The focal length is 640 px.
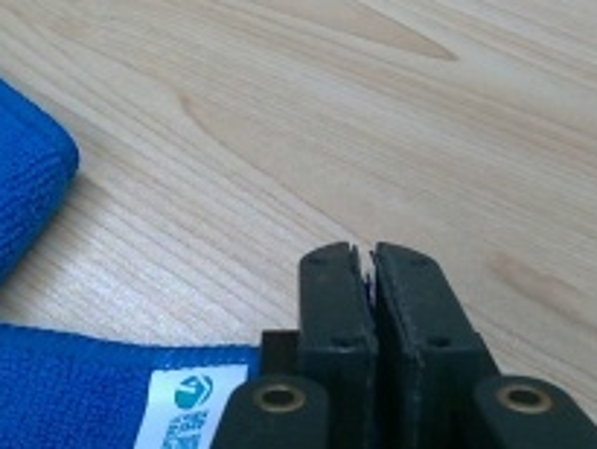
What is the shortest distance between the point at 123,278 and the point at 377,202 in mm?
62

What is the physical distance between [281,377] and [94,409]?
4.0 centimetres

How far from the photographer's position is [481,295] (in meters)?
0.140

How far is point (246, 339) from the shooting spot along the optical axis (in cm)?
13.7

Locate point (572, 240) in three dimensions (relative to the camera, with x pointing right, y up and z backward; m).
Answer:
(0.064, -0.004, -0.147)

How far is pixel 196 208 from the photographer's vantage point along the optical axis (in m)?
0.154

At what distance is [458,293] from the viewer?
14.1 cm

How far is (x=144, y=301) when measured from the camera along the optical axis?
14.2cm

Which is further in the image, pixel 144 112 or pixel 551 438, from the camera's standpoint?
pixel 144 112

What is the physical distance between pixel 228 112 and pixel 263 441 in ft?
0.392

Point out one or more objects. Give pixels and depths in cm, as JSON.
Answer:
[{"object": "white label", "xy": [184, 444], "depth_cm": 9.5}]

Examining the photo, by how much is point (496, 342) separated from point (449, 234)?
2.8cm

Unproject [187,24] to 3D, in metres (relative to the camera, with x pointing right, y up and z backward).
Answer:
(-0.032, 0.057, -0.186)

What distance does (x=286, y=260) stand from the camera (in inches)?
5.76

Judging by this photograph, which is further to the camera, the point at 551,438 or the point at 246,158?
the point at 246,158

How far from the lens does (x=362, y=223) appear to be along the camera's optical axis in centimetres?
15.1

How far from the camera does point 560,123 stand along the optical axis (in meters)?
0.164

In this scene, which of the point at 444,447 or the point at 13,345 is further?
the point at 13,345
